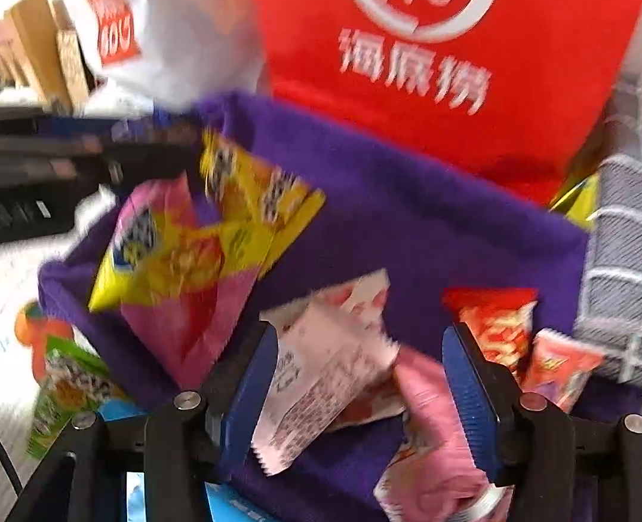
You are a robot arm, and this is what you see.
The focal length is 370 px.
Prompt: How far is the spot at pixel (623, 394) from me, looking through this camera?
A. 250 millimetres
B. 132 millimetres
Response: B. 132 millimetres

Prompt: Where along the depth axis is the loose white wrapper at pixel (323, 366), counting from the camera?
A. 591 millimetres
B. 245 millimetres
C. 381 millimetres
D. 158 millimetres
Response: D. 158 millimetres

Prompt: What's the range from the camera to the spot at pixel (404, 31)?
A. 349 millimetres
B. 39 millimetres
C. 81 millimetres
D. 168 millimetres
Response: D. 168 millimetres

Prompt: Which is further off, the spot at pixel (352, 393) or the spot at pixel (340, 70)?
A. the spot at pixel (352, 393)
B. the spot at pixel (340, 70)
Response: B. the spot at pixel (340, 70)

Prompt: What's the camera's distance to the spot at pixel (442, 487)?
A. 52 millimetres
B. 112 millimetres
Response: B. 112 millimetres

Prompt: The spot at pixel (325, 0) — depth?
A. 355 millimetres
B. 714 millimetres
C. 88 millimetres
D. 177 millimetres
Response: D. 177 millimetres

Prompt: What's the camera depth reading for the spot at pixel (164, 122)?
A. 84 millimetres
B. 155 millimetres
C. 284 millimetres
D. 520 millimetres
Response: B. 155 millimetres

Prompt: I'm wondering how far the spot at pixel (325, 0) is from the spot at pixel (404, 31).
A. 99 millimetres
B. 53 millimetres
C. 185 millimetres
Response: B. 53 millimetres

